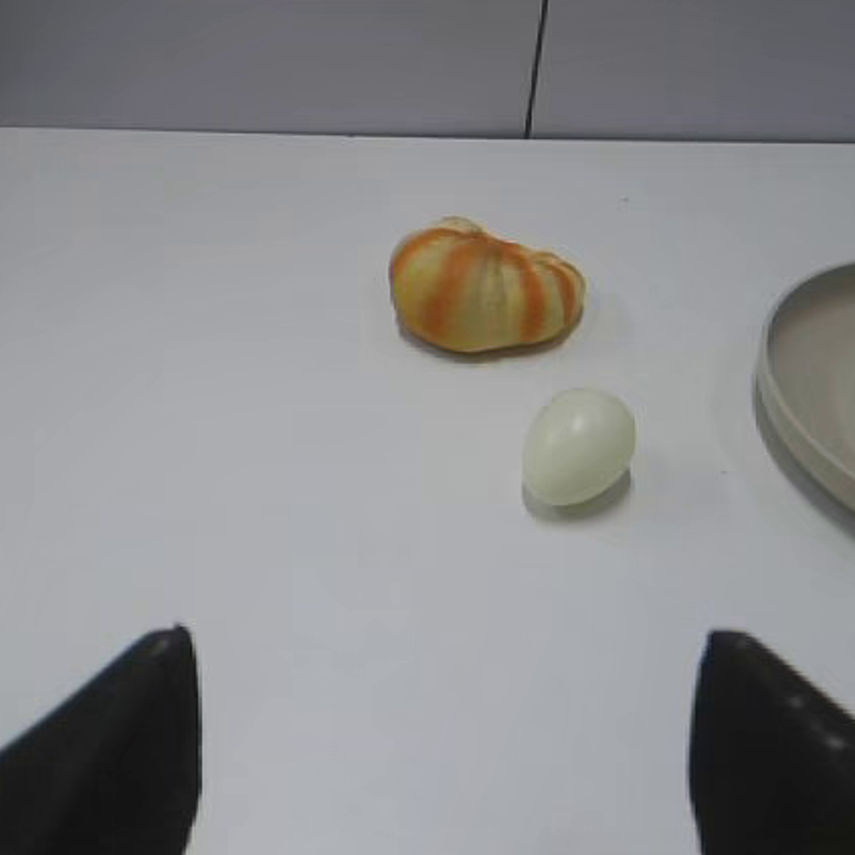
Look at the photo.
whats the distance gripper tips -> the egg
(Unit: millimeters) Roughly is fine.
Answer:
~327 millimetres
